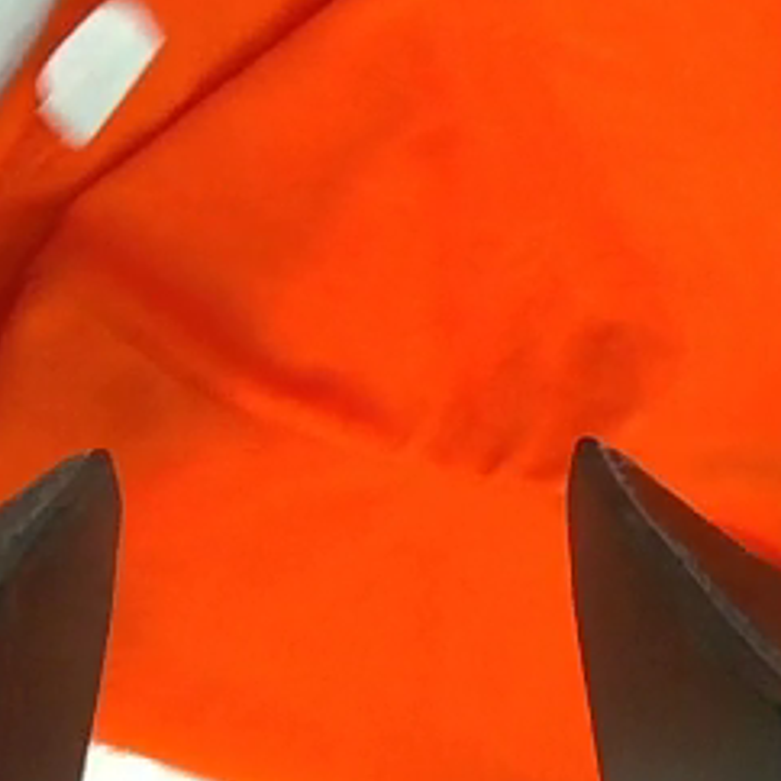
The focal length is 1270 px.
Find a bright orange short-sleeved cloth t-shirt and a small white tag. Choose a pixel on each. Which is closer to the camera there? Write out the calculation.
Bright orange short-sleeved cloth t-shirt: pixel (579, 101), depth ≈ 33.1 cm
Small white tag: pixel (85, 79), depth ≈ 25.0 cm
Comparison: 25.0 < 33.1
Closer: small white tag
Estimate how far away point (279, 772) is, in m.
0.316
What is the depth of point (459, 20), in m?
0.301
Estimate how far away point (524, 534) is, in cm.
34.6
